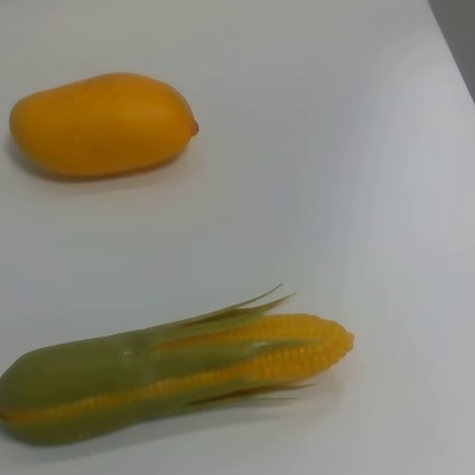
> How far does the mango extend at its longest?
(A) 11.7cm
(B) 23.7cm
A
> distance camera the corn cob
(A) 17.5cm
(B) 36.4cm
(C) 25.2cm
(D) 12.1cm
B
> The mango is how far from the camera?
(A) 10.8cm
(B) 21.9cm
(C) 5.3cm
(D) 44.6cm
D
> 3cm: is the mango wider than that?
(A) Yes
(B) No
A
